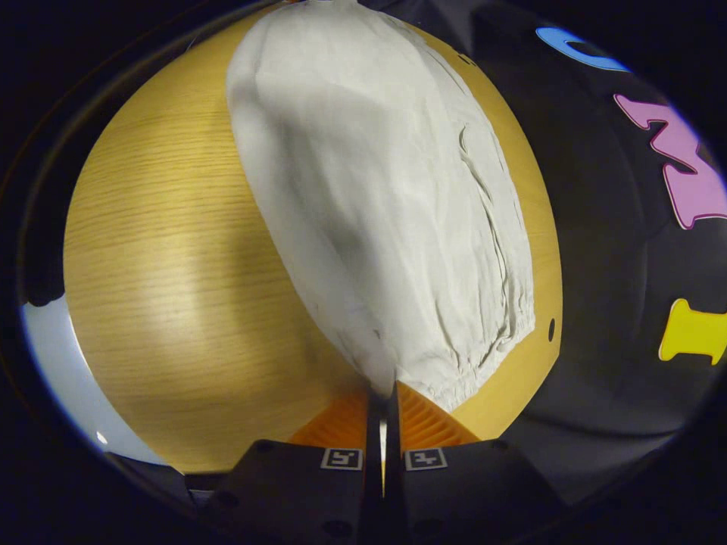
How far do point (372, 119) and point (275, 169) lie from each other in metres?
0.088

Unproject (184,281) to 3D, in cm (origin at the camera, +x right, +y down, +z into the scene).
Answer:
(-8.8, 0.4, 9.5)

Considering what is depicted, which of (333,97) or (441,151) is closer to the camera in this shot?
(333,97)

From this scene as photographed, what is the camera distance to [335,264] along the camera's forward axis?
13.5 centimetres

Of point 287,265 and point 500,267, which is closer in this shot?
point 287,265

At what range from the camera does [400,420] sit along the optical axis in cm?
8.6

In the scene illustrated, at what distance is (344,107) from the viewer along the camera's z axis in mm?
131

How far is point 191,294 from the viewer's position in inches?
3.81

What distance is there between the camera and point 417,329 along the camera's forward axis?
15.6 centimetres

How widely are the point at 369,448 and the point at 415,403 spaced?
4.1 cm

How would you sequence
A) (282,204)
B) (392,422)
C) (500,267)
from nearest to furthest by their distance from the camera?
(392,422)
(282,204)
(500,267)

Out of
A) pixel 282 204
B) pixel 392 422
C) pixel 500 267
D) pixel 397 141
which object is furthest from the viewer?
pixel 500 267

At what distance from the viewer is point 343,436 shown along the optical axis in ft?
0.246

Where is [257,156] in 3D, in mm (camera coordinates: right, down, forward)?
(-60, -73, 112)

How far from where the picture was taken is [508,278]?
0.793ft

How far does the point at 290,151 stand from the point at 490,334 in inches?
9.60

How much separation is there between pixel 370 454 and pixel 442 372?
0.121 meters

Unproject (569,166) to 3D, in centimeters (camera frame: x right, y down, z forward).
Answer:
(54.0, -33.3, 41.1)

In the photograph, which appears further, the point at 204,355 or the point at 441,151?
the point at 441,151

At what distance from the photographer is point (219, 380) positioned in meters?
0.098

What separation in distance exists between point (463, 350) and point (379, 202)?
0.152m

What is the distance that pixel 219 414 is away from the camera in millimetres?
93

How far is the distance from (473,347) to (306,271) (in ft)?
0.542
